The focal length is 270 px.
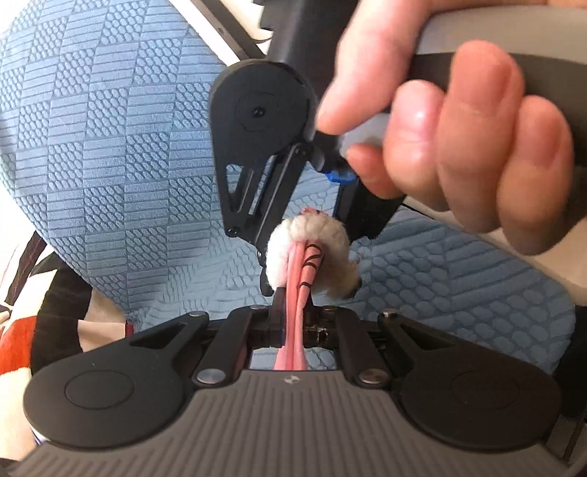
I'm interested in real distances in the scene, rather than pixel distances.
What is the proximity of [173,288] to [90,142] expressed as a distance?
24.2 cm

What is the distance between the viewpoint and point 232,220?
0.529 feet

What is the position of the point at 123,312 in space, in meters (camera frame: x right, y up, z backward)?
(-0.264, -0.124, -0.378)

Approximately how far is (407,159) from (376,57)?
0.03 m

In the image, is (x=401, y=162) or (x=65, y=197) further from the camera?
(x=65, y=197)

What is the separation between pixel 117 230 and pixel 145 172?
0.09 metres

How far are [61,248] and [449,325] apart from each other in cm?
46.8

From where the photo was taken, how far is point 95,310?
0.34 metres

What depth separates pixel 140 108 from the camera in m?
0.29

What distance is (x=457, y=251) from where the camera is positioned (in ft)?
0.58

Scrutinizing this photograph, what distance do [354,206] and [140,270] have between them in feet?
1.12

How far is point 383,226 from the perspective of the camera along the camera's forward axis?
188 mm

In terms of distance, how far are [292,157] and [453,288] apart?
14.0 cm

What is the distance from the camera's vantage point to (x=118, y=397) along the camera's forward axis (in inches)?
1.80

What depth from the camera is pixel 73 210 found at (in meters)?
0.30

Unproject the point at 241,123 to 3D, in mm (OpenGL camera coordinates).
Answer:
(-22, 56, -126)

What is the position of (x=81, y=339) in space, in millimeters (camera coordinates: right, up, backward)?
(-273, -138, -273)

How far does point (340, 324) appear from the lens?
0.09 meters

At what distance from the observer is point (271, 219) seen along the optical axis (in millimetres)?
168

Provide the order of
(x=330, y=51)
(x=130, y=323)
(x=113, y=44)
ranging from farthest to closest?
(x=130, y=323) → (x=113, y=44) → (x=330, y=51)

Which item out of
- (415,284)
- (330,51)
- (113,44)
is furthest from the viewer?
(113,44)

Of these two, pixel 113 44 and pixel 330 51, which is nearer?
pixel 330 51

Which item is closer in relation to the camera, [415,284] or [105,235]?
[415,284]
